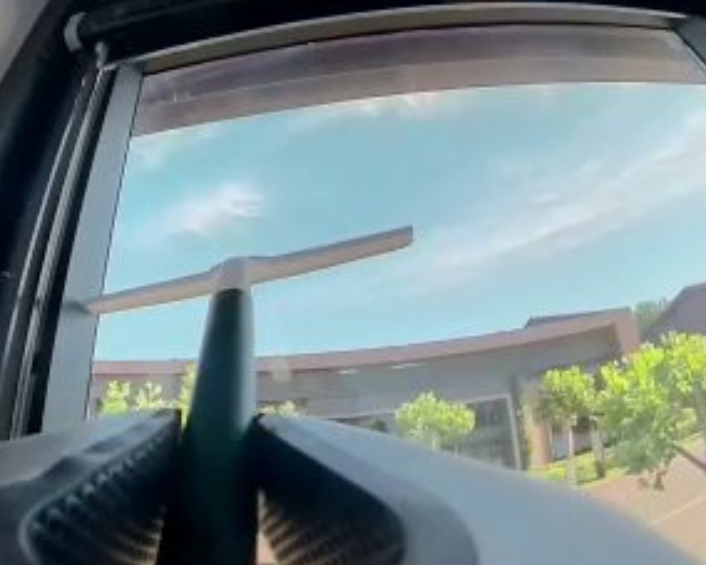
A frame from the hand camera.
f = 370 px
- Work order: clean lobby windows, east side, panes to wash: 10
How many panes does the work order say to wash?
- 10 panes
- What's the camera's distance to the handle at 202,499, in inches?
- About 3.6 inches.
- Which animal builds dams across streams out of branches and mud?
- Beavers build dams across streams.
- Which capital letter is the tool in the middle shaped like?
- The letter T
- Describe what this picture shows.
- A gripper holds a squeegee-like tool up in front of a window, with trees, a low building and a blue sky with thin clouds outside.
- Now find how far the handle at 202,499 is from the spot at pixel 311,429. Report lengths in inches.
- About 1.4 inches.
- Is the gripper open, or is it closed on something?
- Closed on a dark handle
- Report the depth value at the spot at pixel 311,429. Report lengths in inches.
- About 4.1 inches.
